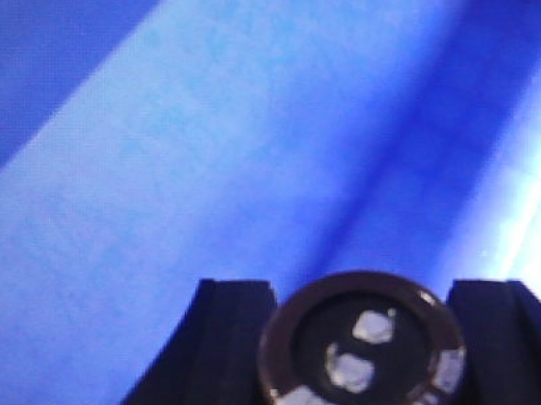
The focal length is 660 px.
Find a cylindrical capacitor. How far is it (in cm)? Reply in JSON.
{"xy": [362, 358], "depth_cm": 8.7}
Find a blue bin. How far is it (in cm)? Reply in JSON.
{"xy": [209, 73], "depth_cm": 30.8}
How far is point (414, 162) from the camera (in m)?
0.290
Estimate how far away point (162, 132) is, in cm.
29.3
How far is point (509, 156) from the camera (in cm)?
29.3
